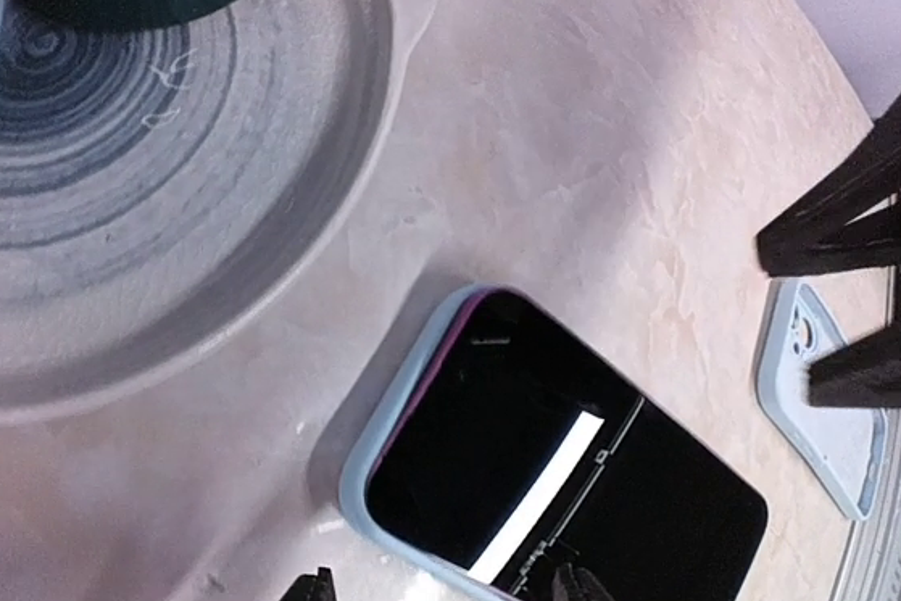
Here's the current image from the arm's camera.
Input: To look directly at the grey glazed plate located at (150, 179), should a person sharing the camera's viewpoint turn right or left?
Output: Left.
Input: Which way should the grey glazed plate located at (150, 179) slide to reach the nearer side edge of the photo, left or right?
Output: Left.
